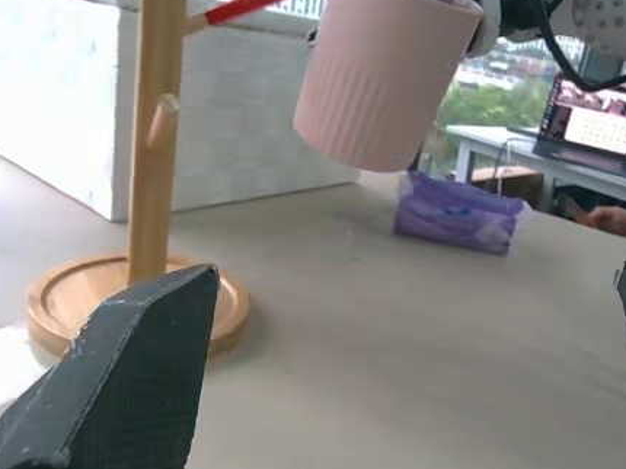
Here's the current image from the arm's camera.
At what distance from the camera does the surface at (326, 345) appear?
Answer: 33.9 cm
Give the range difference of the surface at (319, 72) relative to the surface at (354, 417).
Answer: 8.1 cm
Where along the depth axis is the surface at (29, 26), counting from the camera?
Answer: 48.3 cm
